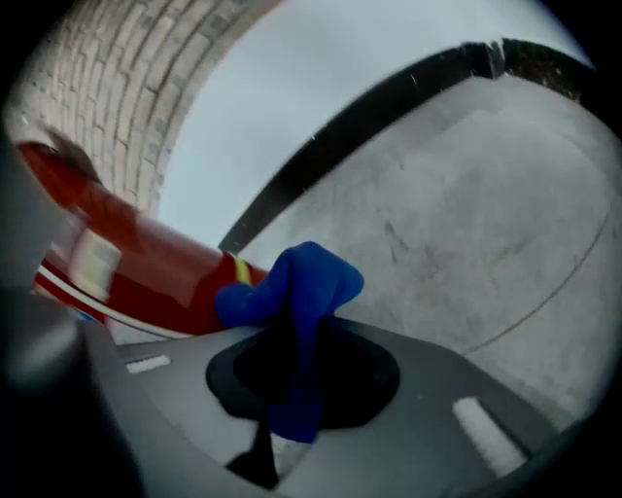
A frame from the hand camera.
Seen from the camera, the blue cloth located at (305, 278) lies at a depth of 4 in.
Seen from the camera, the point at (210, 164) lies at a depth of 12 in.
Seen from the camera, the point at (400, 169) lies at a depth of 7 in.
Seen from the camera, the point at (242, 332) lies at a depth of 3 in.
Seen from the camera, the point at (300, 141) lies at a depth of 11 in.
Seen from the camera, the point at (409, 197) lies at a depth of 7 in.
